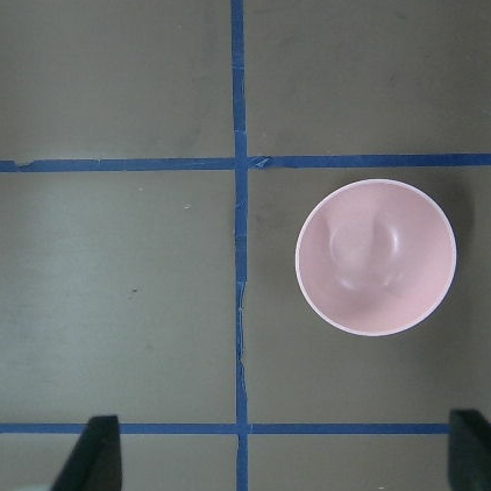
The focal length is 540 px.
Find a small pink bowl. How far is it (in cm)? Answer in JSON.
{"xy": [376, 241], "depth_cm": 44.8}
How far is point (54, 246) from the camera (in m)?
0.458
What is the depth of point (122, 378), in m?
0.477
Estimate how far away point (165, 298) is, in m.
0.464
